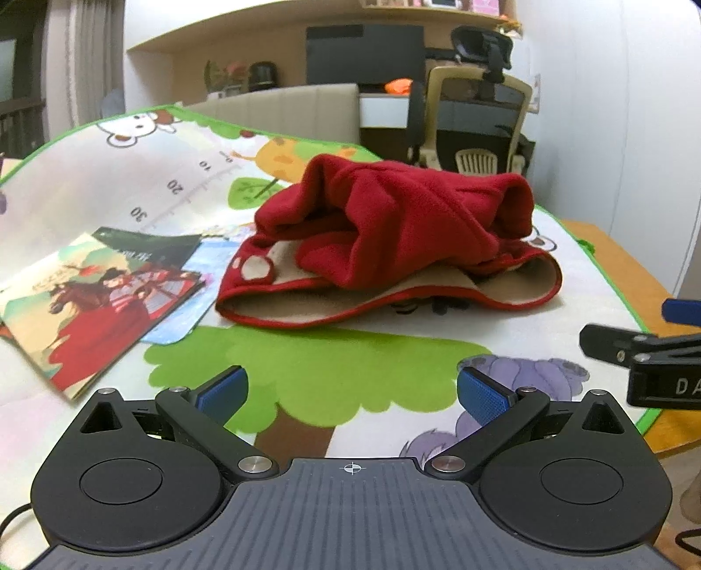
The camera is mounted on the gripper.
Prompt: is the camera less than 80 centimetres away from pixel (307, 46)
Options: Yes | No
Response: No

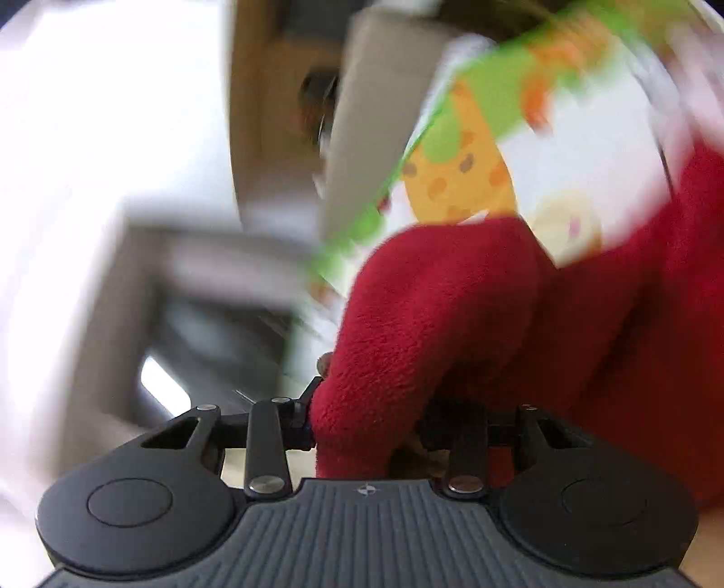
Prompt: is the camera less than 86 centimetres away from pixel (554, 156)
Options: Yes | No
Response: Yes

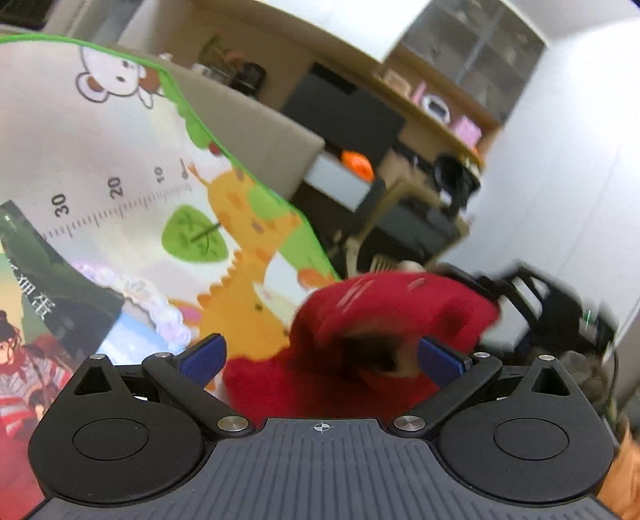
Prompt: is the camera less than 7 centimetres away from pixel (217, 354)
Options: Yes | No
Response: No

